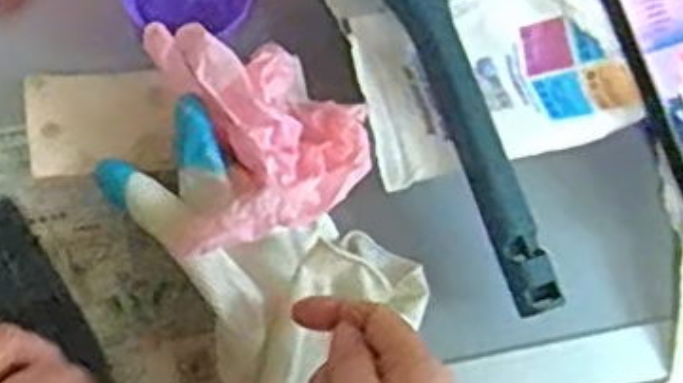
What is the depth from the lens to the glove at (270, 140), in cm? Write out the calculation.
Edges: (194, 24), (194, 256)
Actual size parallel to the image plane ~ 11.5 cm
Size in pixels = 256 - 24 = 232 px
Focal length ~ 1050 px
Distance from the camera = focal length * actual size / size in pixels = 1050 * 11.5 / 232 = 52.0 cm
